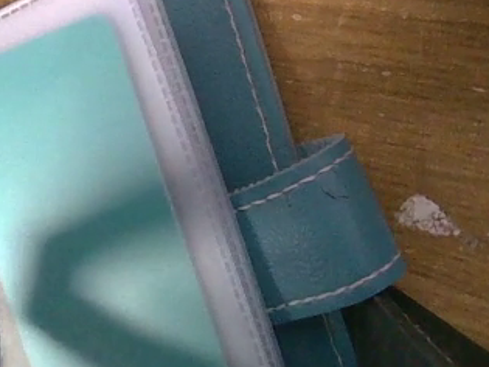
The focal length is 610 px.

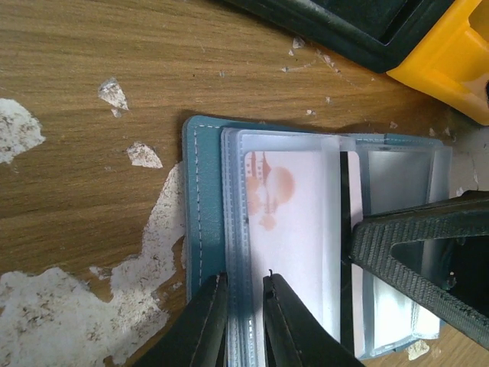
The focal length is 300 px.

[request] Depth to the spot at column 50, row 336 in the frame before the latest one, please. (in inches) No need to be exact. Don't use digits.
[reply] four inches
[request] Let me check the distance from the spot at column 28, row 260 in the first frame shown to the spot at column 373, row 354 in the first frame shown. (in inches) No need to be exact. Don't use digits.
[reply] two inches
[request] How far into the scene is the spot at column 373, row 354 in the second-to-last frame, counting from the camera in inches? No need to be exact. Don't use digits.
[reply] four inches
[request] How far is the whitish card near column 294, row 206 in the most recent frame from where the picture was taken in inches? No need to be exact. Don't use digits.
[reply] four inches
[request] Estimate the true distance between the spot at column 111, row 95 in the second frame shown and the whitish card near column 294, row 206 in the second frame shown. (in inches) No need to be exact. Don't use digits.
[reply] three inches
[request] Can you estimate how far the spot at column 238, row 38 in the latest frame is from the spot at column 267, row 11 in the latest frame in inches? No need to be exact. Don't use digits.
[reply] one inch
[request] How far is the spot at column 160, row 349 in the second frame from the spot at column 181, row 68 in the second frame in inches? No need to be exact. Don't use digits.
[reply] three inches
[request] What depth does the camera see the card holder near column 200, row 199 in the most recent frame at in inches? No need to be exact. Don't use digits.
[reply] four inches
